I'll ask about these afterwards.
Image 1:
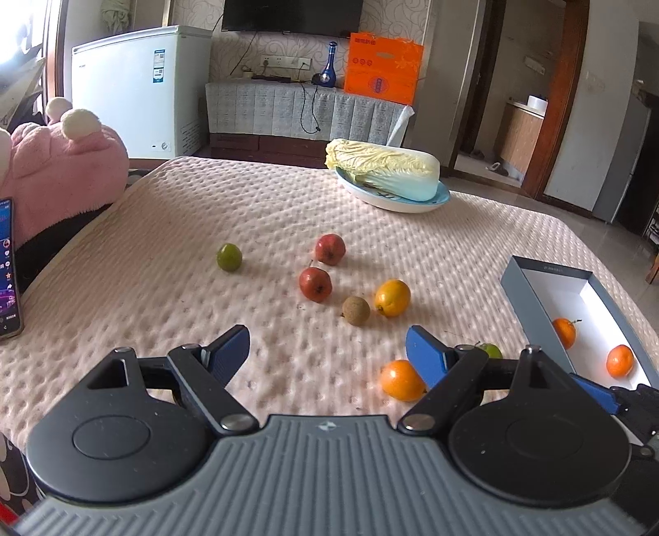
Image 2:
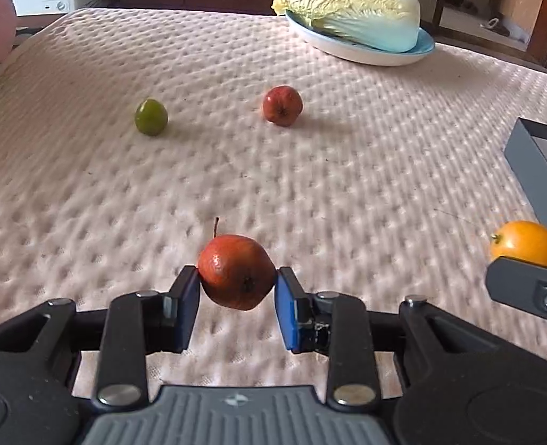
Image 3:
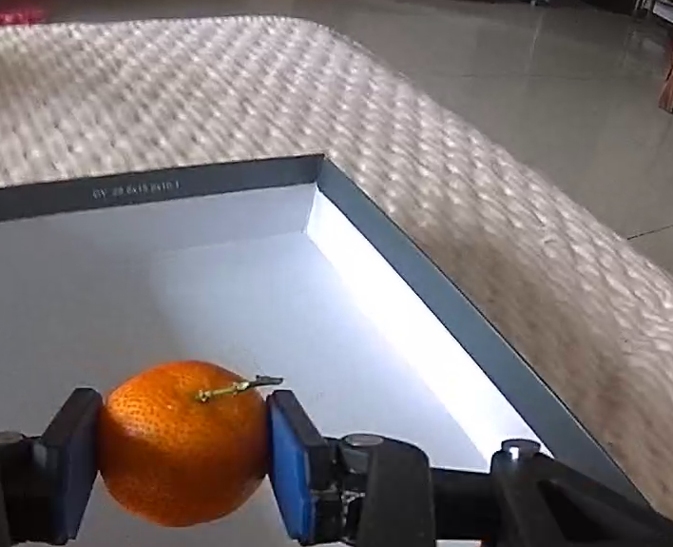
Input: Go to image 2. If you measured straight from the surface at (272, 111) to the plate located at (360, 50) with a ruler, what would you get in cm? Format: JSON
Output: {"value_cm": 16.9}
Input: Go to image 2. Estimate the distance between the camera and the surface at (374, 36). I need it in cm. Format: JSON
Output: {"value_cm": 44.3}
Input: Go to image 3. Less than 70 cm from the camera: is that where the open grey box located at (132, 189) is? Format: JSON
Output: {"value": true}
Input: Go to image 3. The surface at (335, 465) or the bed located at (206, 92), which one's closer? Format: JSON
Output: {"value": "surface at (335, 465)"}
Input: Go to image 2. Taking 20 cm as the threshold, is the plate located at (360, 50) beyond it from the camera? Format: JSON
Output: {"value": true}
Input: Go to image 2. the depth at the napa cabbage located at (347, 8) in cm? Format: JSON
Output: {"value_cm": 43.0}
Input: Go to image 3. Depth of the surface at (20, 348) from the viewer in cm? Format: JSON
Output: {"value_cm": 23.8}
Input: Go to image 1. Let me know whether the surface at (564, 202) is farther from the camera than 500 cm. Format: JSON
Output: {"value": false}
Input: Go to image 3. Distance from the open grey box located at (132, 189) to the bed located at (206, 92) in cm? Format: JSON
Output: {"value_cm": 19.8}
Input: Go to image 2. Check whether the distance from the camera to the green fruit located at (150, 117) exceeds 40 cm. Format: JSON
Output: {"value": false}
